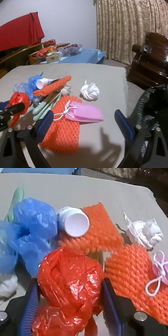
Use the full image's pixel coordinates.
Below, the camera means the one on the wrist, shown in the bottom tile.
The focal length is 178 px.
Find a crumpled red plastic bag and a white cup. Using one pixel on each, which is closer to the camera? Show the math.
Crumpled red plastic bag: pixel (66, 319), depth ~ 9.5 cm
White cup: pixel (75, 224), depth ~ 18.2 cm
Comparison: 9.5 < 18.2
Answer: crumpled red plastic bag
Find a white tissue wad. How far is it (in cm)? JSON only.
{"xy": [0, 288], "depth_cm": 17.6}
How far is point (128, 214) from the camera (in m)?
0.366
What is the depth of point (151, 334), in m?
0.061
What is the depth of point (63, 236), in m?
0.188
